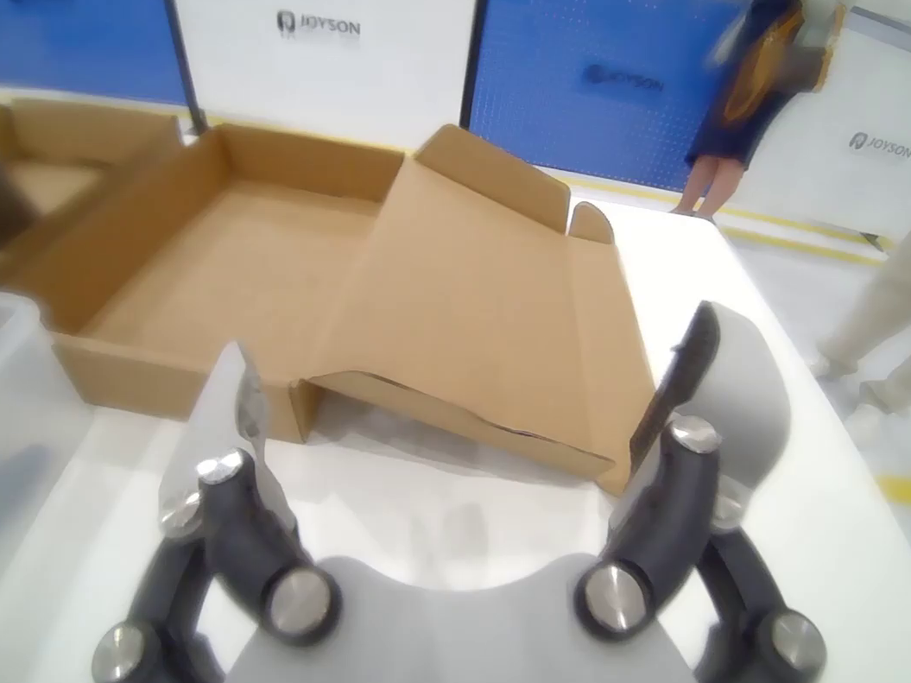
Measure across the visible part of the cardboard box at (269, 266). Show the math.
Actual size ~ 49.3 cm
Opposite edges: (66, 233), (638, 326)
Size in pixels = sqrt((638 - 66)**2 + (326 - 233)**2) = 580 px
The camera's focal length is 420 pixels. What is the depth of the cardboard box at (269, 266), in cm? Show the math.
Depth = focal length * actual size / size in pixels = 420 * 49.3 / 580 = 35.7 cm
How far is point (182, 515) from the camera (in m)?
0.075
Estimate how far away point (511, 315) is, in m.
0.354
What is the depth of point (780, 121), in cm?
215.5
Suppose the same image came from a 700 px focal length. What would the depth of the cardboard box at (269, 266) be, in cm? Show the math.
Depth = focal length * actual size / size in pixels = 700 * 49.3 / 580 = 59.5 cm
